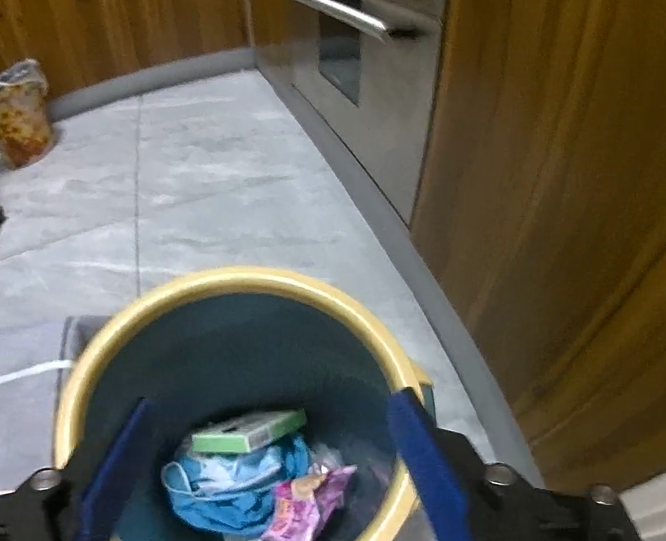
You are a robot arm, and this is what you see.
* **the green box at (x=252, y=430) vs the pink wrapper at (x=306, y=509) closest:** the pink wrapper
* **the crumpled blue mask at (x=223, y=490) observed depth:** 13.1 in
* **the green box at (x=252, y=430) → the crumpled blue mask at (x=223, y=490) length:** 2.7 in
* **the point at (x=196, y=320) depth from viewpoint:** 12.6 in
